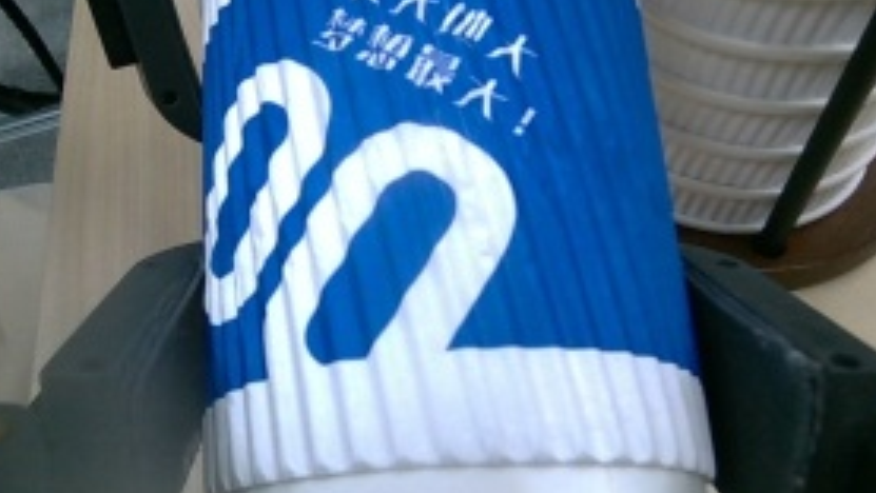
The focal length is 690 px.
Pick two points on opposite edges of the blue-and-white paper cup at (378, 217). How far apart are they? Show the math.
Actual size ≈ 4.9 cm
Edges: (207, 219), (669, 214)
Size in pixels = √((669 − 207)² + (219 − 214)²) = 462 px
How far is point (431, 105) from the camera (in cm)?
6.5
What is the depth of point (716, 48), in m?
0.153
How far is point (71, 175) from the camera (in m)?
0.268
